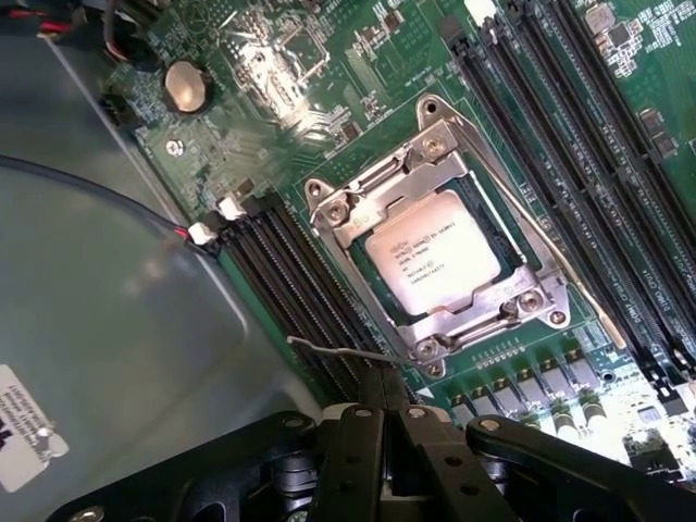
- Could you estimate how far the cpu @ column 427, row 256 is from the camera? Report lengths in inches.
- 6.6 inches.
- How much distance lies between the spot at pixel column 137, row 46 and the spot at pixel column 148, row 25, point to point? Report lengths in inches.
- 0.8 inches.
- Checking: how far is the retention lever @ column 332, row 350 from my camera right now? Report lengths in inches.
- 7.9 inches.
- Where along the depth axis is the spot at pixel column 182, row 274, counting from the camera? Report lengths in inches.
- 7.5 inches.
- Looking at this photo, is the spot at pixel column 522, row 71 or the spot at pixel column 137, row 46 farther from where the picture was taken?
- The spot at pixel column 137, row 46.
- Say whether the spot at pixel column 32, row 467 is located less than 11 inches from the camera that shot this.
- Yep.
